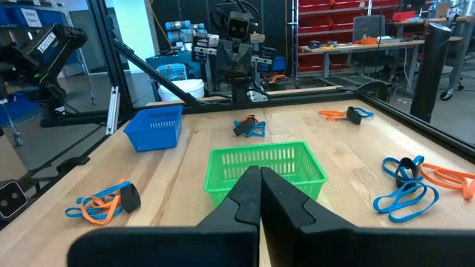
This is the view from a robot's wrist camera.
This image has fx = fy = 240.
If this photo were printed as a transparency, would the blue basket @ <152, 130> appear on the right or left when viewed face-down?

Right.

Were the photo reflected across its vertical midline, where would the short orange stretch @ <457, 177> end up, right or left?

Left.

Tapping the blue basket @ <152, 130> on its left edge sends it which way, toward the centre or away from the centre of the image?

Toward the centre.

